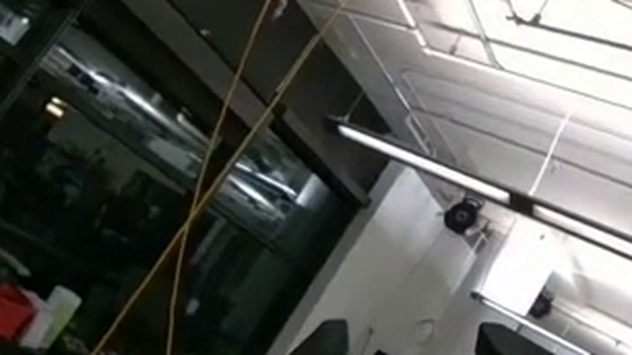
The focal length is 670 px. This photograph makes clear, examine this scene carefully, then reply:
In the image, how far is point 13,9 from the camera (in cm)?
350.6

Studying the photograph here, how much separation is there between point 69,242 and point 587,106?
116.55 inches

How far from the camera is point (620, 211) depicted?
4.29m

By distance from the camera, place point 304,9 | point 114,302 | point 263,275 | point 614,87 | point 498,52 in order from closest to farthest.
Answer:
point 614,87 → point 498,52 → point 114,302 → point 304,9 → point 263,275

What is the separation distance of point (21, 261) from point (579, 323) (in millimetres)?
3889

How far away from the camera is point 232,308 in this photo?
4.99 m

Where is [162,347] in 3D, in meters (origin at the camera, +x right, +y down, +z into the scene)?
(-0.986, 1.103, 4.308)

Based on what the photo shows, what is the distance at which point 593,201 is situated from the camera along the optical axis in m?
4.40

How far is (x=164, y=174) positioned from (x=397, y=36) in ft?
5.45

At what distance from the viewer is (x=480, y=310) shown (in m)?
5.09

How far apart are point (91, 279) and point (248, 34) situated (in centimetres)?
177.1

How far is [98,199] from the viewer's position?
3.94 meters

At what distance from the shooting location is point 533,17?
3090 mm

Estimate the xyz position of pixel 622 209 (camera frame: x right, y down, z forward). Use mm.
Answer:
(2005, 208, 4237)

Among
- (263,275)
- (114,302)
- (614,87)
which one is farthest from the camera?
(263,275)

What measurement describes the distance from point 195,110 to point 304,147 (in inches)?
40.74

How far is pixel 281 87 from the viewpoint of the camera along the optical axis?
14.771ft

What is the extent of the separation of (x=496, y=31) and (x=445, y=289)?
92.79 inches

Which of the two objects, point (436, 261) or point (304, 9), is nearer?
point (304, 9)

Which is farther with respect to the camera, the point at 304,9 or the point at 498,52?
the point at 304,9

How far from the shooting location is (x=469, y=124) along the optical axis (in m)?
4.57

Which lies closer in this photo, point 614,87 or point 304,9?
point 614,87

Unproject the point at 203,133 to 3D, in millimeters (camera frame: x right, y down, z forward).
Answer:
(-697, -271, 4291)
